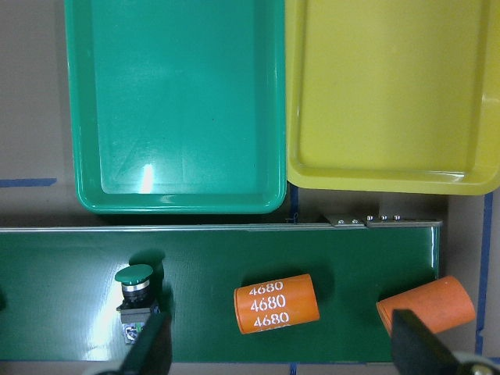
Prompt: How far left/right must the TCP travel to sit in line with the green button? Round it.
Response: Left by 14cm

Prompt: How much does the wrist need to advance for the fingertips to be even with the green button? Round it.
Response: About 21cm

